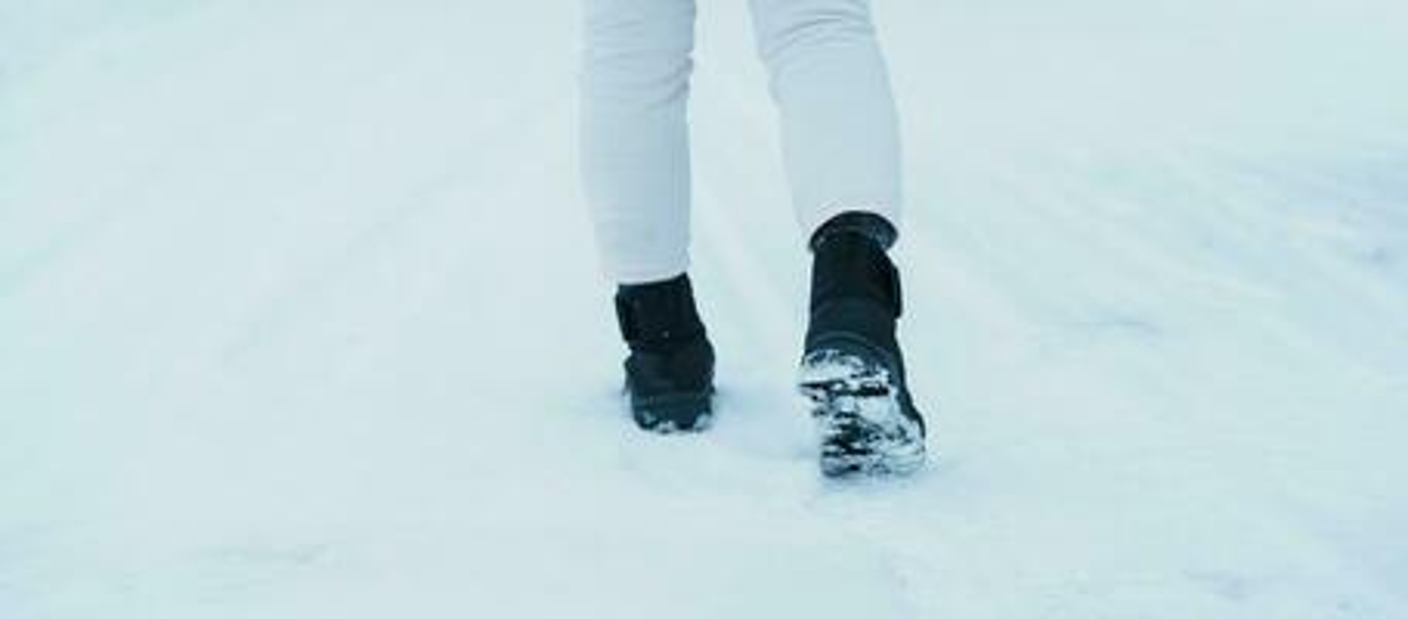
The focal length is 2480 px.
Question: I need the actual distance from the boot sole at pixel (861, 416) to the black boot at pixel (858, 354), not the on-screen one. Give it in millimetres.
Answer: About 76 millimetres.

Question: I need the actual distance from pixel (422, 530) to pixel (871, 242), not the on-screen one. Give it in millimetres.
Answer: About 603 millimetres.

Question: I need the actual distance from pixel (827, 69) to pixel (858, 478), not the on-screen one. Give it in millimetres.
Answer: About 474 millimetres.

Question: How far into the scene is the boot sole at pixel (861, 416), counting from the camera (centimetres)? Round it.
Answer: Roughly 277 centimetres.

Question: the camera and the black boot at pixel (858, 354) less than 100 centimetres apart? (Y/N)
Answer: N

